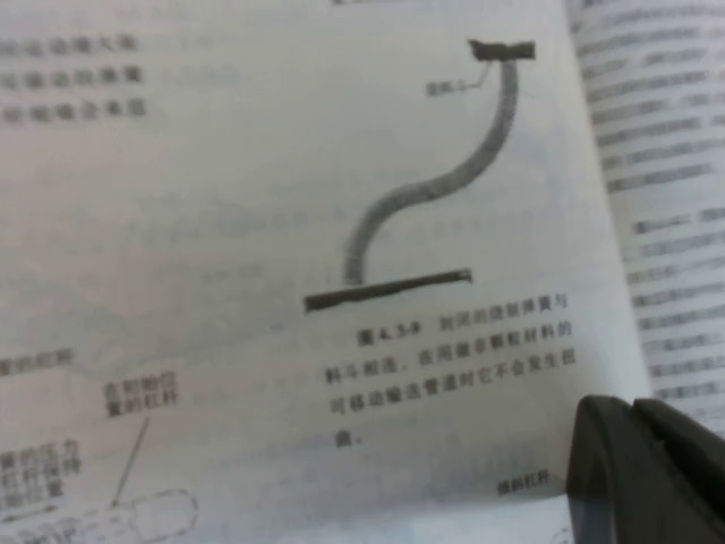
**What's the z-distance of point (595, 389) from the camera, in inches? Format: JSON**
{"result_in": 5}

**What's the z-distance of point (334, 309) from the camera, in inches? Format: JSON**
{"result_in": 5}

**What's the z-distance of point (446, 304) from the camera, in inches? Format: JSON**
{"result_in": 5}

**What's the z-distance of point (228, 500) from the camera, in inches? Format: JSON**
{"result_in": 4}

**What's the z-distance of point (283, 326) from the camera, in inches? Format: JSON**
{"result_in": 5}

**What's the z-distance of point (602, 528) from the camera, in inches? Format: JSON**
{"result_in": 4}

